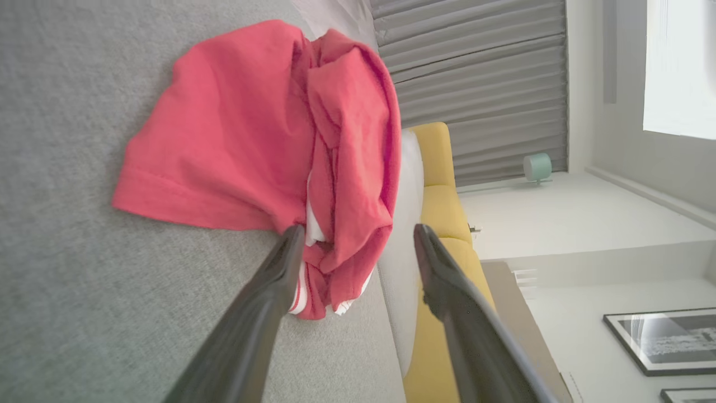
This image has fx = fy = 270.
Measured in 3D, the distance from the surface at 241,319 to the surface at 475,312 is 0.057 m.
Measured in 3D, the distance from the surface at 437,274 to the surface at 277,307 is 0.046 m.
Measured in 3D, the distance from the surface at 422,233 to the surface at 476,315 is 0.037 m.
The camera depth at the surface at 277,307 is 0.075 m.
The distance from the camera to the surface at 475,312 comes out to 0.068 m.
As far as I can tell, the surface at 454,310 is 0.071 m from the camera.
